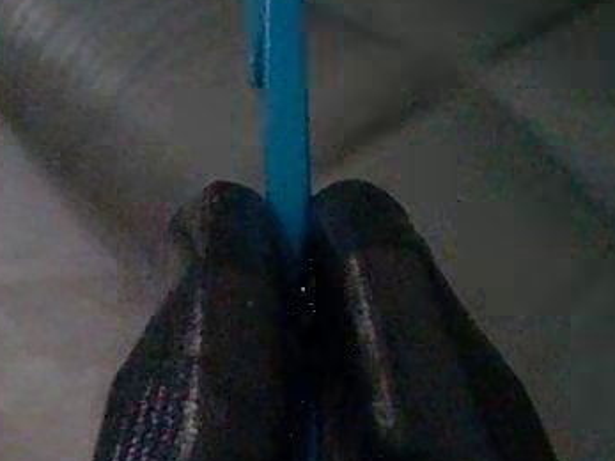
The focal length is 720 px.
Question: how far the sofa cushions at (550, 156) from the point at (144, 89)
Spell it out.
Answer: twenty-five centimetres

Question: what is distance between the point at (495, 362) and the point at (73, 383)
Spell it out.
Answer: seventy-four centimetres

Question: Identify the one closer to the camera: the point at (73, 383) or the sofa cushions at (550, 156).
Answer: the sofa cushions at (550, 156)

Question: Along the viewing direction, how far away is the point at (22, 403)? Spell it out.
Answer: seventy-three centimetres

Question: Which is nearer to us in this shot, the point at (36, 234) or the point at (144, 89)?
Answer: the point at (144, 89)

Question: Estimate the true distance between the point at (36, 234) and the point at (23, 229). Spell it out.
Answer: two centimetres

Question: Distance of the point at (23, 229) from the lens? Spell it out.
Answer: eighty-three centimetres

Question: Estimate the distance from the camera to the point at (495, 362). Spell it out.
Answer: seven centimetres

